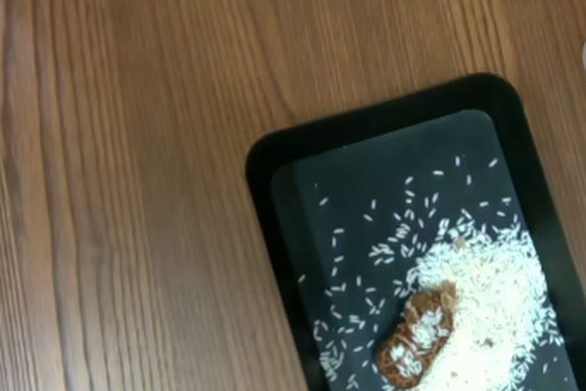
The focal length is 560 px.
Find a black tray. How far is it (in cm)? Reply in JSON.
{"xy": [331, 165], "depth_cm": 39.6}
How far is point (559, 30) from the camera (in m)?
0.408
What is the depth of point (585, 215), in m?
0.400
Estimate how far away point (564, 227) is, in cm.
39.9
